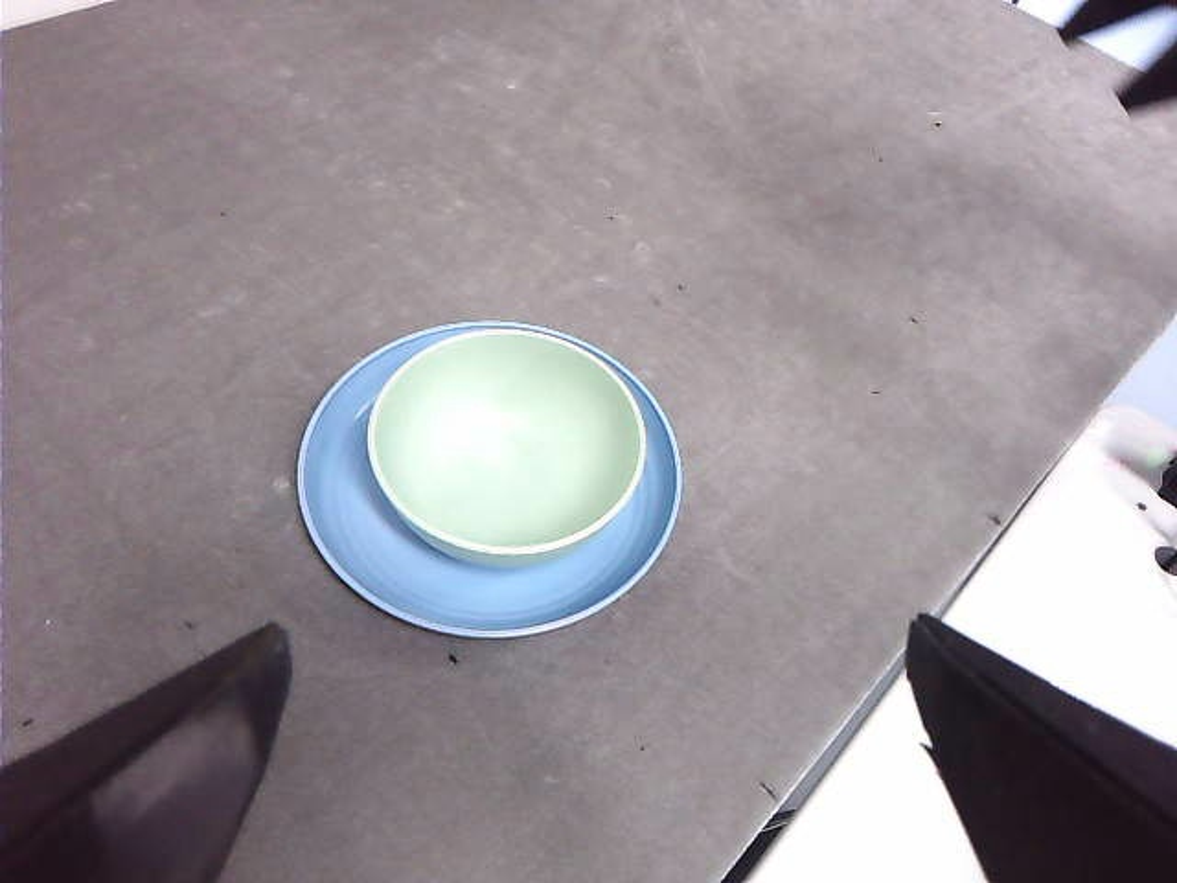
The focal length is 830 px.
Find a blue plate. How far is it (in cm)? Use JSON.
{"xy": [377, 556], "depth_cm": 42.2}
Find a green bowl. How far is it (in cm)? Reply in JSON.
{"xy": [504, 433], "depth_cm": 48.1}
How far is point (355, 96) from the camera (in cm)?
65.5
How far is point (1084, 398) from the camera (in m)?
0.56
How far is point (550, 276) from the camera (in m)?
0.56
